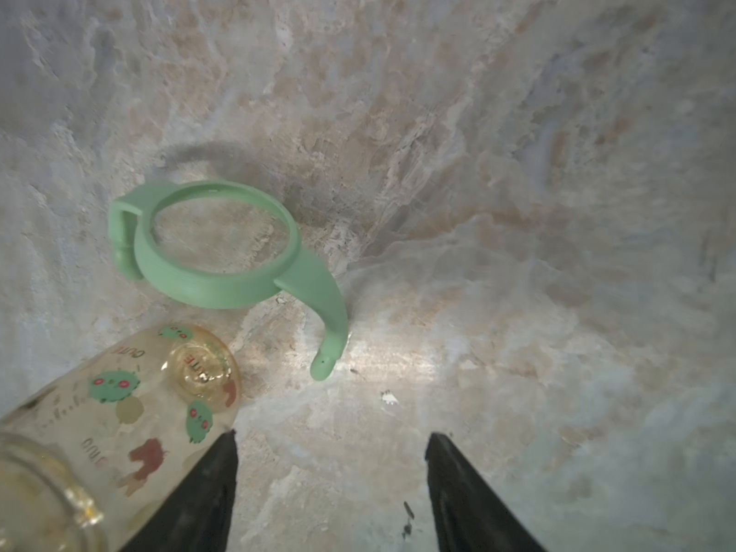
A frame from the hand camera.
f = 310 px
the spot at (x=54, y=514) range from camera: 8.5 centimetres
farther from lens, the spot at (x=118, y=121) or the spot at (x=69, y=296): The spot at (x=69, y=296)
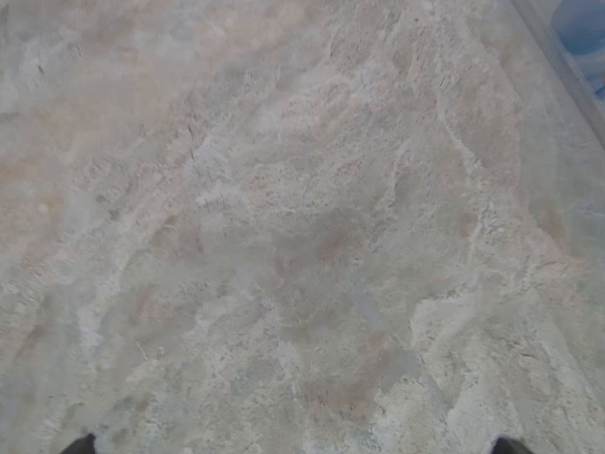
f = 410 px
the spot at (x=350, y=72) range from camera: 27.4 centimetres
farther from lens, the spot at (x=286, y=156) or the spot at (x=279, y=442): The spot at (x=286, y=156)
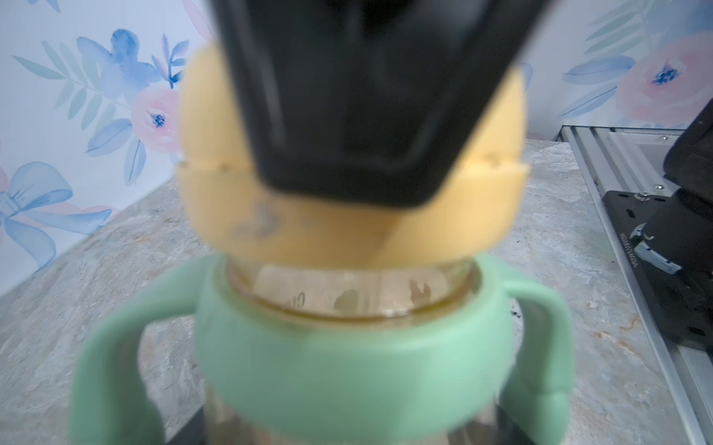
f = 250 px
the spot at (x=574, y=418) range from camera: 18.3 centimetres
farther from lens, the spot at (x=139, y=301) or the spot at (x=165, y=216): The spot at (x=165, y=216)
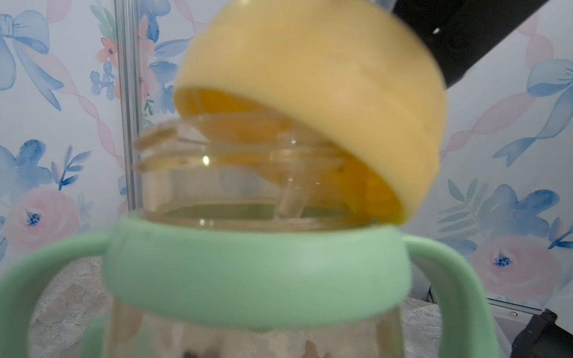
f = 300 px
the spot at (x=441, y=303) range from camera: 7.9 centimetres
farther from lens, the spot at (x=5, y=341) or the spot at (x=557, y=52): The spot at (x=557, y=52)
